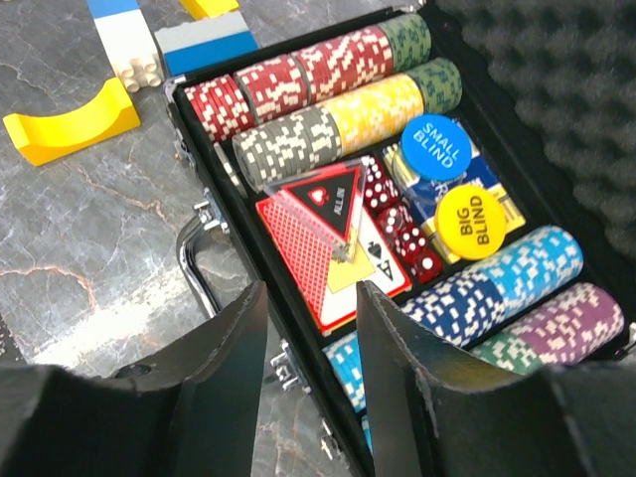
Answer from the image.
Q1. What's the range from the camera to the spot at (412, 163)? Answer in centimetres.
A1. About 28.4 centimetres.

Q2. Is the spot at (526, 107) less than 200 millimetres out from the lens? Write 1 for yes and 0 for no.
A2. 0

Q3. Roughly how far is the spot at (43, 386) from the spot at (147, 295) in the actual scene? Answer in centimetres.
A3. About 25.4 centimetres.

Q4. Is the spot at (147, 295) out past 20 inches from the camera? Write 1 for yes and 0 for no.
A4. 0

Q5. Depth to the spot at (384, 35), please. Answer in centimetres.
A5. About 30.3 centimetres.

